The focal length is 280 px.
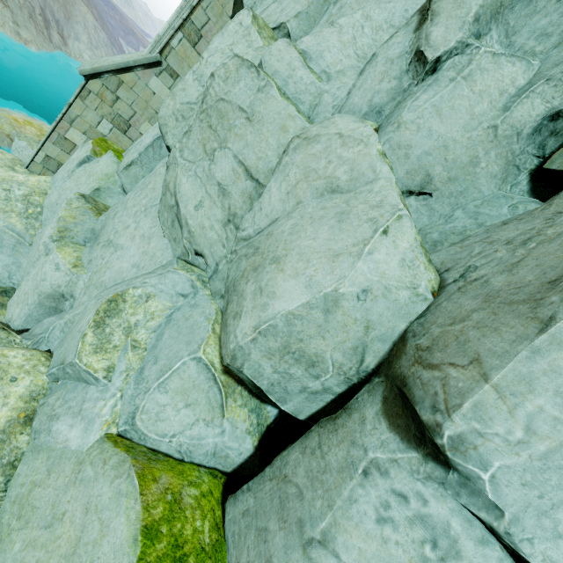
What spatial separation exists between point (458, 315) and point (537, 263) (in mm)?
437

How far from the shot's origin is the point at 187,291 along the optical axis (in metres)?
3.75

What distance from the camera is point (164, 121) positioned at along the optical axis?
490 centimetres

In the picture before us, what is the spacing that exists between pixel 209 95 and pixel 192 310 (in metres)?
2.75

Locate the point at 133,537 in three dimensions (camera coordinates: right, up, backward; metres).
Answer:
(-1.14, -1.96, -2.16)

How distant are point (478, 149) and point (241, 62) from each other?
2.80 meters

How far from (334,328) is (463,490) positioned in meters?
0.99

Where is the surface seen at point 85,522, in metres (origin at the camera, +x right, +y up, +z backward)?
(-1.62, -1.99, -2.33)

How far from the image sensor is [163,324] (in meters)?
3.56

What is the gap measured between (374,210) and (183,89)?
4.52m

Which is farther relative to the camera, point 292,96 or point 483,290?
point 292,96

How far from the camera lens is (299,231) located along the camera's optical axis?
235cm

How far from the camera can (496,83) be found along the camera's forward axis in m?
2.11

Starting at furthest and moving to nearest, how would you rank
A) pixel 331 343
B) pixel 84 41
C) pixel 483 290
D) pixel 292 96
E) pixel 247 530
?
pixel 84 41
pixel 292 96
pixel 247 530
pixel 331 343
pixel 483 290

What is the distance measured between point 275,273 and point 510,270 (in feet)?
4.63

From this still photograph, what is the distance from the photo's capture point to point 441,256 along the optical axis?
7.00 feet

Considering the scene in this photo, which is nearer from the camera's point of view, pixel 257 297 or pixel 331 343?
pixel 331 343

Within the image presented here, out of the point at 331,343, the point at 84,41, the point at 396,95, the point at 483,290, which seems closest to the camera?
the point at 483,290

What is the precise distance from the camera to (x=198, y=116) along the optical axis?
12.5ft

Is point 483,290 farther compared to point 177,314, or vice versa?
point 177,314

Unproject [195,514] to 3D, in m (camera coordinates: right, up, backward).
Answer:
(-0.76, -2.06, -2.49)

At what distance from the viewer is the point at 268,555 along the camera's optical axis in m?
1.75

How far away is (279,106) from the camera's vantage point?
3.26m
